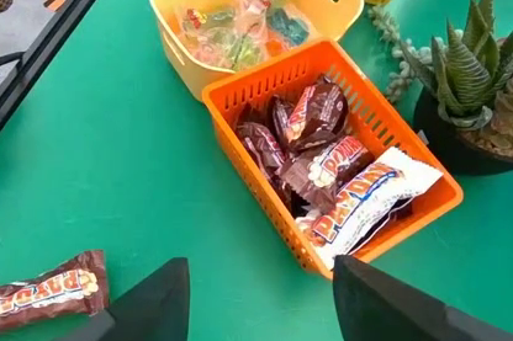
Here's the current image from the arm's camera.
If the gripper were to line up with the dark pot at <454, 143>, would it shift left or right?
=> Right.
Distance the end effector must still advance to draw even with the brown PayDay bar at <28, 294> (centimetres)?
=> 11.1 cm.
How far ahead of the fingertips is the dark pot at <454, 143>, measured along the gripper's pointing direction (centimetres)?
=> 18.8 cm.
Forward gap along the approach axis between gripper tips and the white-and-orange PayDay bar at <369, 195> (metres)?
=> 0.148 m.
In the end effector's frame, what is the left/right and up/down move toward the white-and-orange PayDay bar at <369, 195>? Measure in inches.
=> Right by 3.3 in; down by 0.9 in.
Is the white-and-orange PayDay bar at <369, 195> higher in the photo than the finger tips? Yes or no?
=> Yes.
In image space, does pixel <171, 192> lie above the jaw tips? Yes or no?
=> Yes.
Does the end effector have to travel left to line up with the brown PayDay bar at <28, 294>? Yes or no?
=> Yes.
